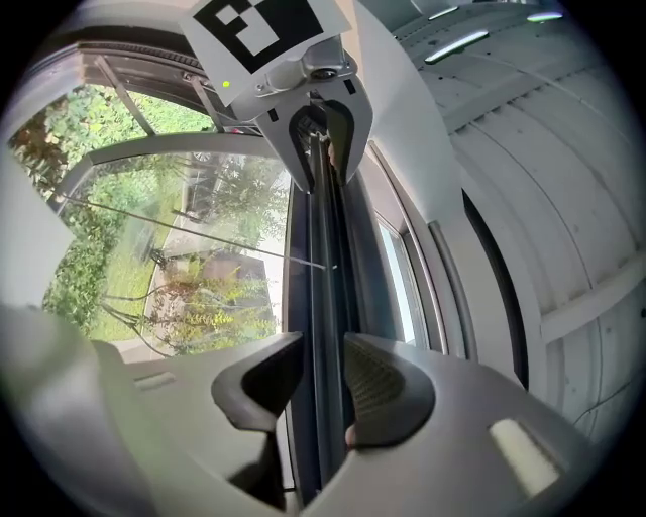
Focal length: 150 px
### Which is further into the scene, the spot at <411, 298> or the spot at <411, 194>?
the spot at <411, 298>

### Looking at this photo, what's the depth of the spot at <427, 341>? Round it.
0.53m

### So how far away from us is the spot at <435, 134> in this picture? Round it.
0.31m

